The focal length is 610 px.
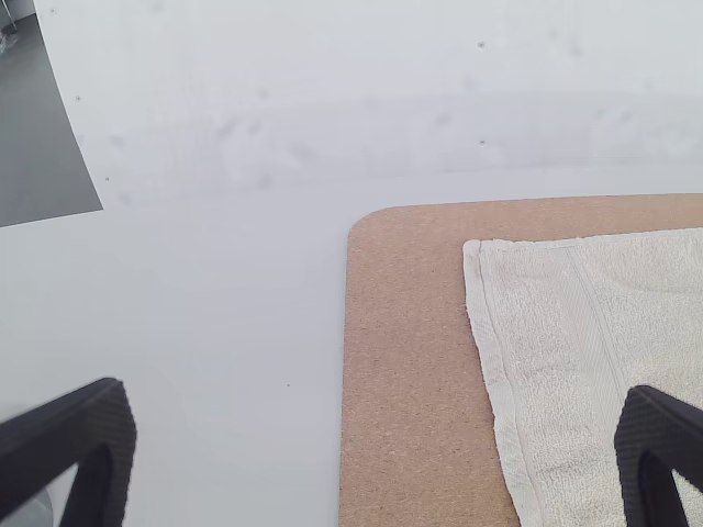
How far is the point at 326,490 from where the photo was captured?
319 mm

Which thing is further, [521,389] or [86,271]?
[86,271]

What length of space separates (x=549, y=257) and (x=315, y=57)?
0.43m

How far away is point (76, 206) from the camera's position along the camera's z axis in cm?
107.0

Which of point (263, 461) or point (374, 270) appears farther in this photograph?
point (374, 270)

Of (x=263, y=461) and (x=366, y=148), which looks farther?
(x=366, y=148)

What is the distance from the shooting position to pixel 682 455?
0.239ft

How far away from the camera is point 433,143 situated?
2.624 feet

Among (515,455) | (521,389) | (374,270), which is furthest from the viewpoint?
(374,270)

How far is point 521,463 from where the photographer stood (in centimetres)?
31.7

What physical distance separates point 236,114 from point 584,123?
0.47 m

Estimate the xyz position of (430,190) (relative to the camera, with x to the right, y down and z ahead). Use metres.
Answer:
(0.043, -0.070, 0.502)

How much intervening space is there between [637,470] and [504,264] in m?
0.35

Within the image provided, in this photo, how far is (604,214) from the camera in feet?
1.52

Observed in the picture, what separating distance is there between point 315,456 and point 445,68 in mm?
544

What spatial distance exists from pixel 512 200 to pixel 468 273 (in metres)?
0.09

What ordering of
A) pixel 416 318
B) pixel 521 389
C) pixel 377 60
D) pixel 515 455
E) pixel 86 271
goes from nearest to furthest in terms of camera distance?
pixel 515 455 → pixel 521 389 → pixel 416 318 → pixel 86 271 → pixel 377 60

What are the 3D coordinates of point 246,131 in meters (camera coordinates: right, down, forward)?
(-0.178, -0.193, 0.782)

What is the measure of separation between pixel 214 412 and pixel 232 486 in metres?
0.06

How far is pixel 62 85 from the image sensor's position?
703 millimetres

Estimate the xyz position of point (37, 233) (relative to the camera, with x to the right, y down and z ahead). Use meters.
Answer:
(-0.345, -0.042, 0.522)

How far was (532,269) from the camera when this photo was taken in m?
0.42

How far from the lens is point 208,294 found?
1.435 feet
